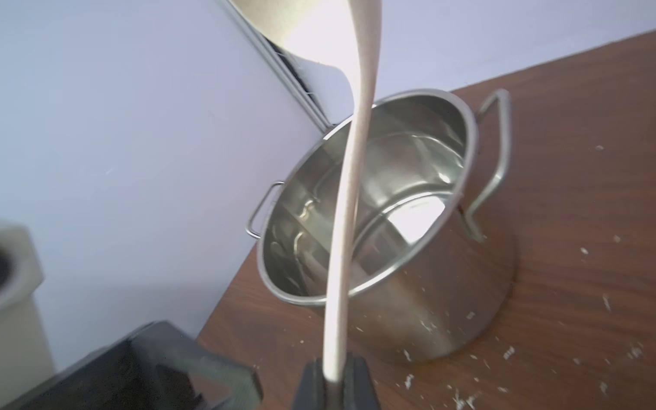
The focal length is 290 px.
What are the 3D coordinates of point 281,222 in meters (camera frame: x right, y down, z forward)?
(-0.063, 0.023, 0.394)

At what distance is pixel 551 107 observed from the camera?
414 mm

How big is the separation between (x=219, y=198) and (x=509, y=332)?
638mm

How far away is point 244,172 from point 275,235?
1.448 feet

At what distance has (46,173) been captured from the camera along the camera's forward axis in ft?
1.652

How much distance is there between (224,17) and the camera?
2.480 feet

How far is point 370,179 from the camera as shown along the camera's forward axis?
0.427 meters

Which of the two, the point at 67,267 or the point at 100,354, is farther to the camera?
the point at 67,267

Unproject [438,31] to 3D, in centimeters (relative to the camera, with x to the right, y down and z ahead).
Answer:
(20.5, -30.2, 55.8)

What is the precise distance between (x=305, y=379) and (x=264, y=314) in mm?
507

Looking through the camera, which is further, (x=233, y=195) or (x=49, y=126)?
(x=233, y=195)

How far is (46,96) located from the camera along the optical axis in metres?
0.509

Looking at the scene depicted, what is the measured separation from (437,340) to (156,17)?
31.46 inches

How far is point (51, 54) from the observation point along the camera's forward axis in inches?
20.45

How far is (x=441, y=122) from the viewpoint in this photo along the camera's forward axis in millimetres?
320

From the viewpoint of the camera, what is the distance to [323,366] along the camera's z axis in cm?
8.5

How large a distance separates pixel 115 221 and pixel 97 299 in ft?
0.468

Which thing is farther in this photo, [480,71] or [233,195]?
[233,195]

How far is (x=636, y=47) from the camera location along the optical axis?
1.262 feet

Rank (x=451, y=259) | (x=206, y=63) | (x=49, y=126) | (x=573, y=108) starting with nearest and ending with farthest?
(x=451, y=259) < (x=573, y=108) < (x=49, y=126) < (x=206, y=63)

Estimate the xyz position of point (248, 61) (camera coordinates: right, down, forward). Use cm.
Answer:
(-21.9, -36.6, 79.7)

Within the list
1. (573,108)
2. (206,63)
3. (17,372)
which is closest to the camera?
(17,372)

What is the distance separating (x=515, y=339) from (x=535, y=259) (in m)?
0.083
